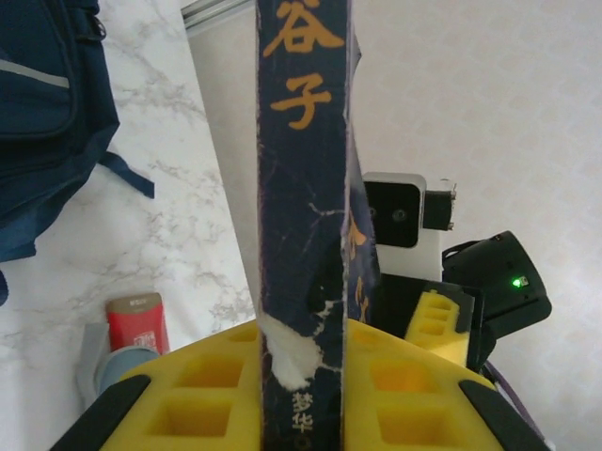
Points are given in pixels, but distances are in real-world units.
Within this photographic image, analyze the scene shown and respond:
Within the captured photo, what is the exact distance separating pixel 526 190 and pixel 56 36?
2.148ft

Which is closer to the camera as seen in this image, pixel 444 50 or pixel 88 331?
pixel 88 331

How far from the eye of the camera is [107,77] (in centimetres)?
36.8

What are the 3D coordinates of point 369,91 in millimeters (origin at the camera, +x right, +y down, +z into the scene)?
(124, -236, 655)

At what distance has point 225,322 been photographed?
588 millimetres

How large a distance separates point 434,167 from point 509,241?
1.264 feet

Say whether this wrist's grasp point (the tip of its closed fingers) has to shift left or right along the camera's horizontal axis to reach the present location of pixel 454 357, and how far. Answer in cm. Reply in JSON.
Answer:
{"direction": "right", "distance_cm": 6.5}

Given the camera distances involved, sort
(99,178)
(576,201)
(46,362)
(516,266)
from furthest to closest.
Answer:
(576,201)
(99,178)
(46,362)
(516,266)

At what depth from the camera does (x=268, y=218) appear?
53 mm

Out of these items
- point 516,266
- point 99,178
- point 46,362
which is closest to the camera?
point 516,266

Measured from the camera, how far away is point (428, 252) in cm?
22.4

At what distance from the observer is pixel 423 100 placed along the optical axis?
63.0 centimetres

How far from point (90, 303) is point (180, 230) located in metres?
0.186

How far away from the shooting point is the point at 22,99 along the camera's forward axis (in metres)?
0.268

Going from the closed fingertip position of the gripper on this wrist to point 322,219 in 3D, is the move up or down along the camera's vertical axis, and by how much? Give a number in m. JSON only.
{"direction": "up", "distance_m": 0.030}

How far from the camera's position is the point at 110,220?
41.4cm

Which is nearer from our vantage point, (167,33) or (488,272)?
(488,272)

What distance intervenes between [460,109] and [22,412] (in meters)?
0.679

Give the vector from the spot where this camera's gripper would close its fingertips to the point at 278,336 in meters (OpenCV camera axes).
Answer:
(-0.004, -0.013, -0.041)

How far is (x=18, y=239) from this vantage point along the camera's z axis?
0.890 ft

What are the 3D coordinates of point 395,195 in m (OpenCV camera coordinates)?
(0.057, -0.017, 0.219)

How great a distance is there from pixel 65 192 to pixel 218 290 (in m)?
0.328

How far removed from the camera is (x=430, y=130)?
2.068 feet

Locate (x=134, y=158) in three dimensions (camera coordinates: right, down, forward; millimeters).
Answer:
(-215, -85, 477)

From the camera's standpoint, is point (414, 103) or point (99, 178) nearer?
point (99, 178)

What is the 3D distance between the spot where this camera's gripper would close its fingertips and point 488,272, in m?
0.222

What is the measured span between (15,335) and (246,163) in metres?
0.506
